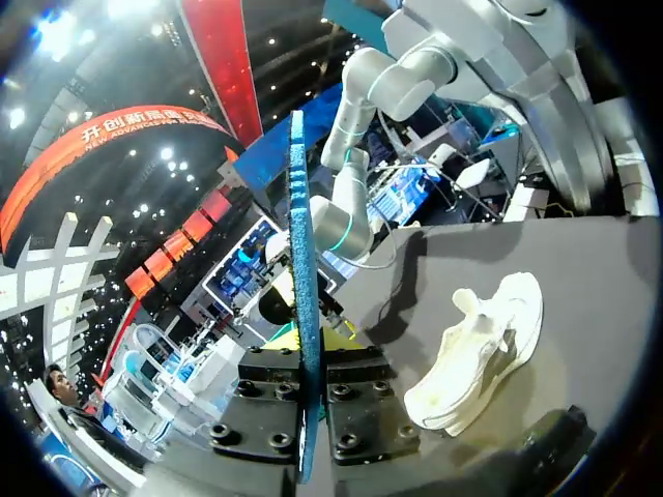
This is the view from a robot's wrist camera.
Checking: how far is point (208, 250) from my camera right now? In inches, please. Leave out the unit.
231.7
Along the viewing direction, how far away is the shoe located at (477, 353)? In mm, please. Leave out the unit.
198
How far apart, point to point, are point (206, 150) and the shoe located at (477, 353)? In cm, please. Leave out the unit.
608.6
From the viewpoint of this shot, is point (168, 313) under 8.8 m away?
yes
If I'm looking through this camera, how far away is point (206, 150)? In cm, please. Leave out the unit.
464.6
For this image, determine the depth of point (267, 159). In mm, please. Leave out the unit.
2326
